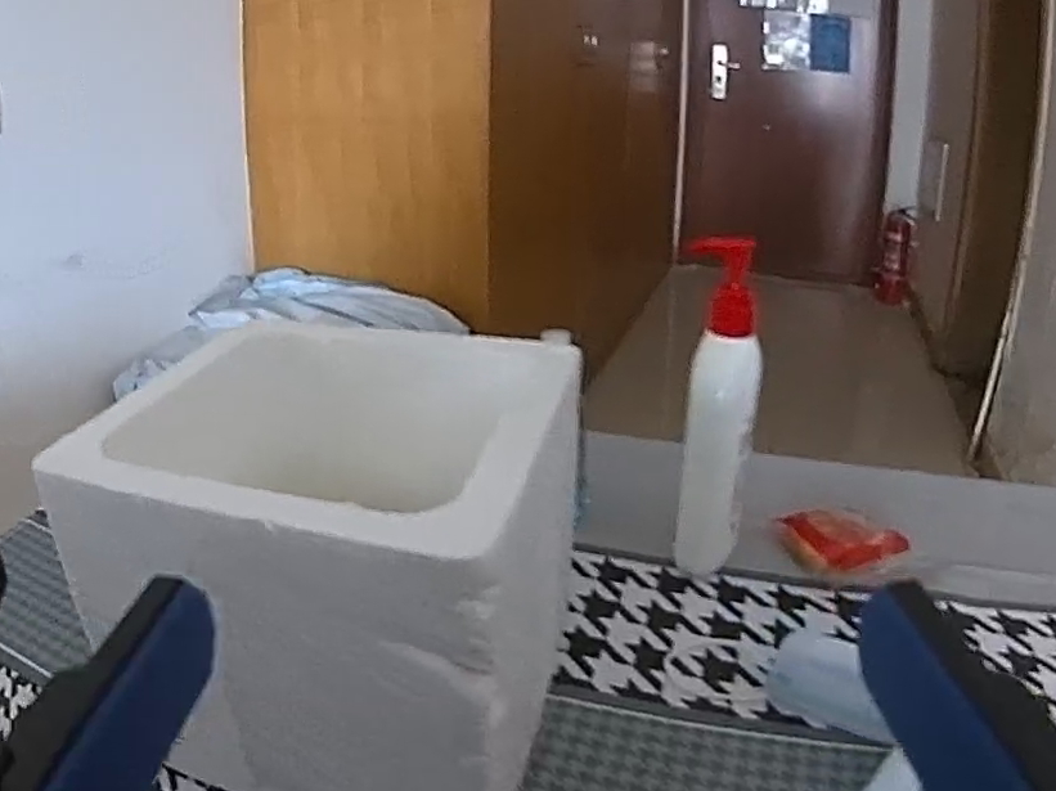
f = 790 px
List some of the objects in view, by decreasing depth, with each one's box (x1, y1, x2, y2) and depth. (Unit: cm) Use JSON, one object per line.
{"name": "red fire extinguisher", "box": [875, 208, 915, 305], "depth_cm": 343.4}
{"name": "red plastic packet", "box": [776, 509, 909, 577], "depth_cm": 45.0}
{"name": "white pump bottle", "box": [674, 238, 763, 575], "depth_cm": 41.8}
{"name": "blue face mask", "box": [767, 625, 895, 745], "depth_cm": 33.9}

